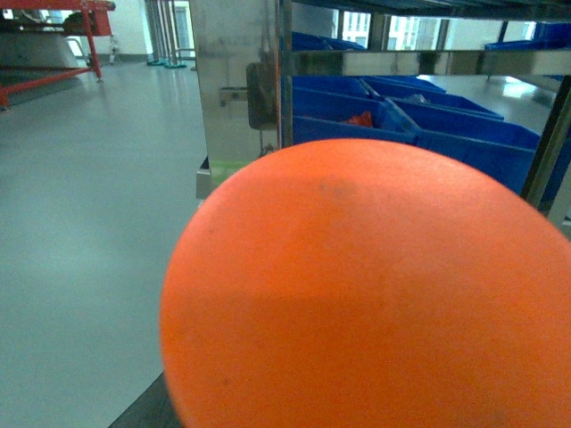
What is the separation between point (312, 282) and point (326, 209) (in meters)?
0.015

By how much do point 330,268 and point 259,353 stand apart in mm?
19

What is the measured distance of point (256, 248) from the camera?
68 mm

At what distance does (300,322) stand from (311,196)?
0.026 metres

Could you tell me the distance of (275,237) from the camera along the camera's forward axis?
6.8 centimetres

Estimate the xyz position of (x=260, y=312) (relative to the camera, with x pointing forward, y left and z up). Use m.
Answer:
(0.062, 0.005, -0.016)

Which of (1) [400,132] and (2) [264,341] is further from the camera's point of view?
(1) [400,132]

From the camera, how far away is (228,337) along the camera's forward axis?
61 mm

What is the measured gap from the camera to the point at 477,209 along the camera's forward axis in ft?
0.234

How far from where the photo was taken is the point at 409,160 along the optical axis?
83mm

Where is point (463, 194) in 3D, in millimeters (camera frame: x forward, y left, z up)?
(74, -35, 6)

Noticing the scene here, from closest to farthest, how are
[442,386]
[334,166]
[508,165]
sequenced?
[442,386] < [334,166] < [508,165]

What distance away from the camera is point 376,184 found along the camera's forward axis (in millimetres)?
75

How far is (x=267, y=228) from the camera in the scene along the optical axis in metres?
0.070

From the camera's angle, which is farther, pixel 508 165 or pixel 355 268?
pixel 508 165

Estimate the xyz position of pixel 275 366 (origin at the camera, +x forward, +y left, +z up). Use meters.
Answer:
(0.058, 0.003, -0.023)

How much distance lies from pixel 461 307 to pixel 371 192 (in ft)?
0.090

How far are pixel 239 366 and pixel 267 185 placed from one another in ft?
0.121

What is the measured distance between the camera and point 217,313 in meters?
0.064

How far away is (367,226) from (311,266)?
0.013 metres

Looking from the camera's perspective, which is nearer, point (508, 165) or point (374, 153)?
point (374, 153)

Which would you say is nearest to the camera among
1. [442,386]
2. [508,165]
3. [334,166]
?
[442,386]

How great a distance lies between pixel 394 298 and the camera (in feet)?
0.202
